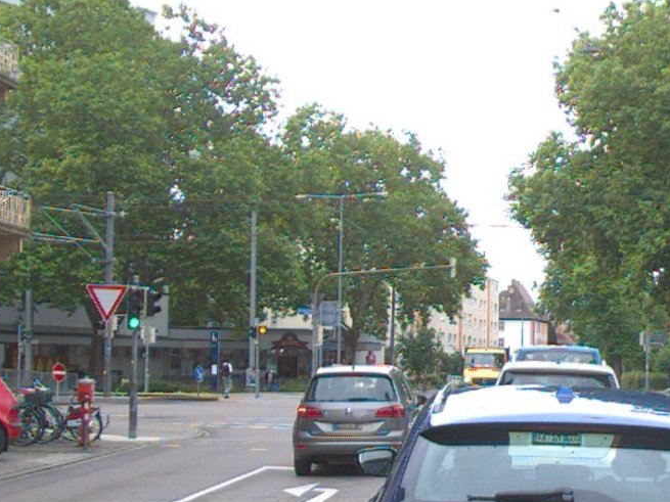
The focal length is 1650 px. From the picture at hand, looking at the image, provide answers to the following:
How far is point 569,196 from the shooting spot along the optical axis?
71681 mm

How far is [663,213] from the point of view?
223 ft

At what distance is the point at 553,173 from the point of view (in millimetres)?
73152

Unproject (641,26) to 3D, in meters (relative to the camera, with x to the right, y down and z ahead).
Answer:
(13.03, -9.21, 70.01)

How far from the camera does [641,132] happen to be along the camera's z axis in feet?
223

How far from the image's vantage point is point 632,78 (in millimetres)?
68482

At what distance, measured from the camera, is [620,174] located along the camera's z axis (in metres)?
68.5

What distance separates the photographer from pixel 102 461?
93.2 ft

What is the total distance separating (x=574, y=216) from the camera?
236 ft

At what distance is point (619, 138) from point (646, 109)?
701 centimetres

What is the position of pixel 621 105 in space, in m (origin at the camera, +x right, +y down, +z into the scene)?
(12.65, -6.19, 72.81)

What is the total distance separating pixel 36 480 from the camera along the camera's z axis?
23992 millimetres

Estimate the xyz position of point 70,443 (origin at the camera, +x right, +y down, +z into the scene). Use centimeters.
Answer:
(-502, 354, 3273)
